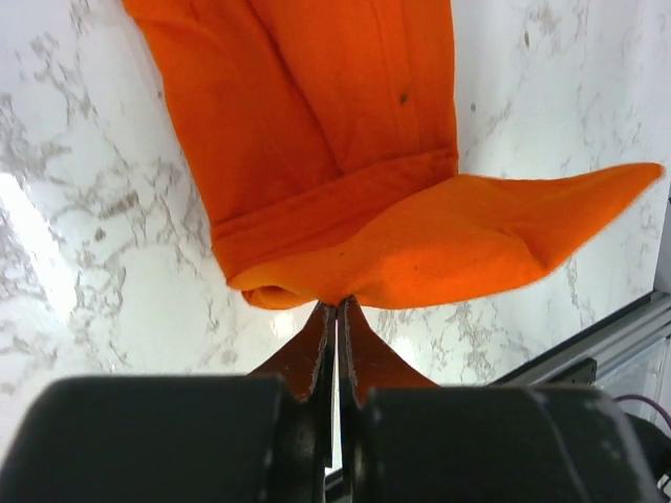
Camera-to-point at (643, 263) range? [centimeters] 56.5
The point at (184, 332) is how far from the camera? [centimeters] 29.0
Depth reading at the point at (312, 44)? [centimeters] 26.0
